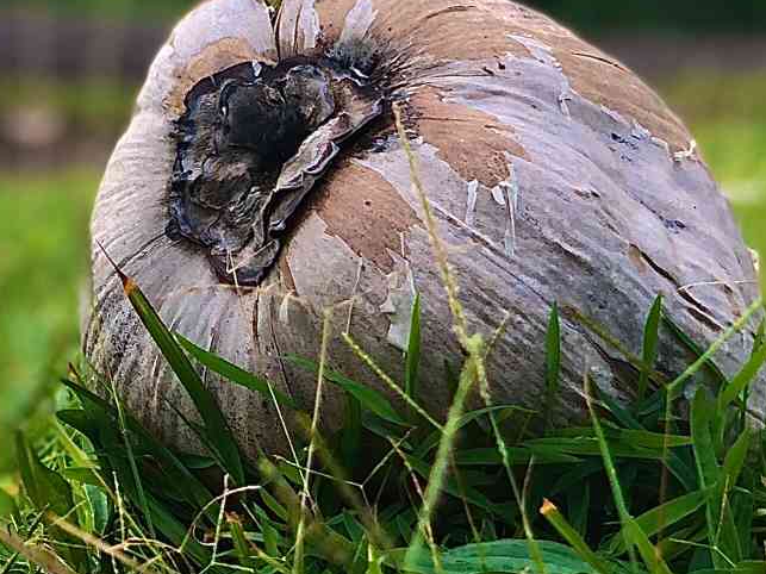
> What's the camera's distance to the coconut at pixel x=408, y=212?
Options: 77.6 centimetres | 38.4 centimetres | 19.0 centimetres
77.6 centimetres
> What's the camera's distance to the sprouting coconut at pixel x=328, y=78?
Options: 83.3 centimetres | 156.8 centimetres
83.3 centimetres
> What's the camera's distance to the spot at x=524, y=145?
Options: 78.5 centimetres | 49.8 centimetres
78.5 centimetres
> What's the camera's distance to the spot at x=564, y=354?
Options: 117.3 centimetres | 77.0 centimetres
77.0 centimetres
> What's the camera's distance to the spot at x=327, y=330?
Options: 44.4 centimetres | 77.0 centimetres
77.0 centimetres
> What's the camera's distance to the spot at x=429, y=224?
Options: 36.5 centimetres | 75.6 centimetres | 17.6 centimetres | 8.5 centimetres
75.6 centimetres
